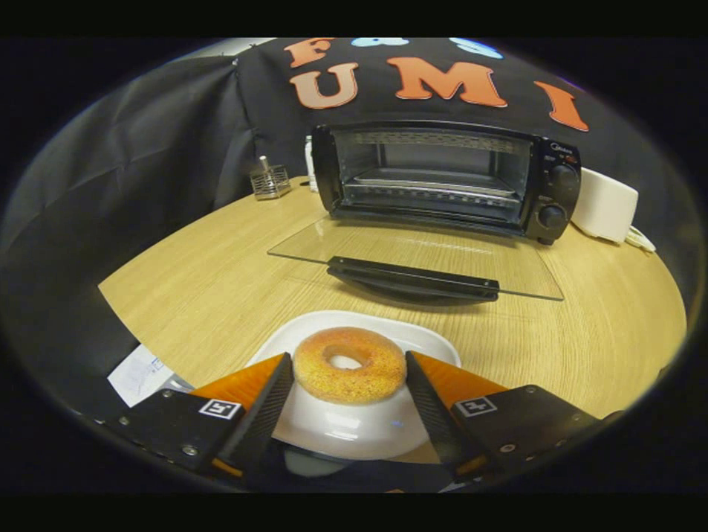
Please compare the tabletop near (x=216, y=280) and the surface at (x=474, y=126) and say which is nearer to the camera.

The surface at (x=474, y=126)

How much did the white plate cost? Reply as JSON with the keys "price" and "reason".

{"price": null, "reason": "The price can't be told from the photo."}

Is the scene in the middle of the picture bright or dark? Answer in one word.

Bright

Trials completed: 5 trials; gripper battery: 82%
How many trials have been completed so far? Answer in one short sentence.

5 trials have been completed.

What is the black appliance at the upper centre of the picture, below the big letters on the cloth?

A toaster oven

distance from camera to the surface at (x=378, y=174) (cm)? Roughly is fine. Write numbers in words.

Thirty-eight centimetres

